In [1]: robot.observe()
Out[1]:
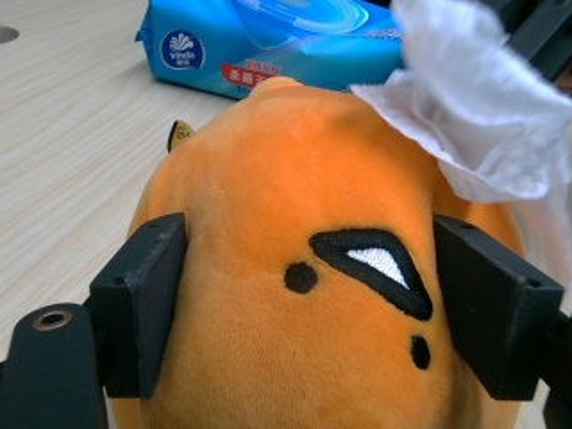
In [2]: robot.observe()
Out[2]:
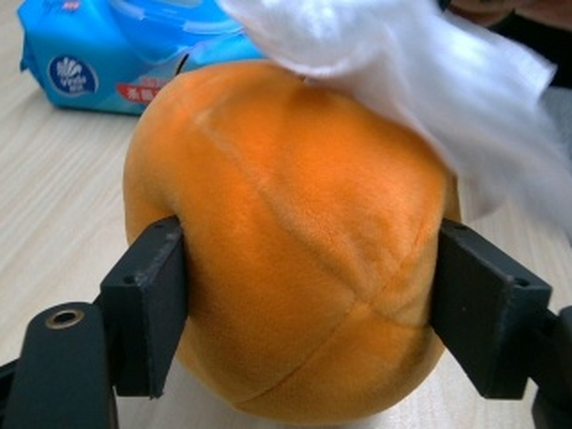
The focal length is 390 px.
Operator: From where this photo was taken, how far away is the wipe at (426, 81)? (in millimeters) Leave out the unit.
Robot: 100
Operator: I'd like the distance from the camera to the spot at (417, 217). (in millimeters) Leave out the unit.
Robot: 83
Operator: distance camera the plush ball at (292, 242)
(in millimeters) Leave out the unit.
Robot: 77
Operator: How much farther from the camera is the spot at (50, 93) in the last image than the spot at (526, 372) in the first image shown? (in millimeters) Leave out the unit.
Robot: 198
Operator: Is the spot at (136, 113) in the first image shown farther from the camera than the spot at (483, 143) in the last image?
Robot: Yes.
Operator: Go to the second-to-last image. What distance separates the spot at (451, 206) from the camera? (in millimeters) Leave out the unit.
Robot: 98
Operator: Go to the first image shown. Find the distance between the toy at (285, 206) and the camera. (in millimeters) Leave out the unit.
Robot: 81
